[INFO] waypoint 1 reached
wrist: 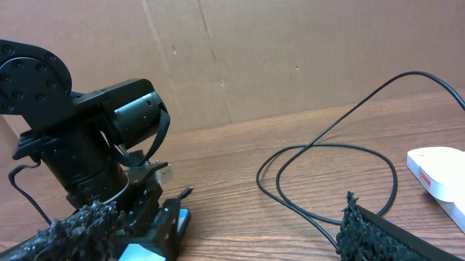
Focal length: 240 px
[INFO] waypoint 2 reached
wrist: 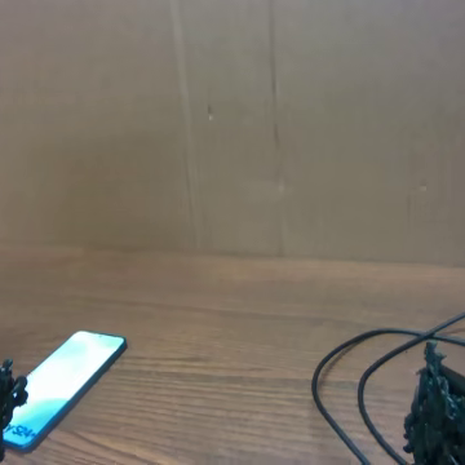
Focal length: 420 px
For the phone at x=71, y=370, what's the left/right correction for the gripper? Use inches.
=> 6.2 to the left
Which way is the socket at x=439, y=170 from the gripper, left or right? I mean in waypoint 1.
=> right
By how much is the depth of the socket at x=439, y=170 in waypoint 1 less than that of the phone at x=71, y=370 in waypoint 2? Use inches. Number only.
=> 7.4
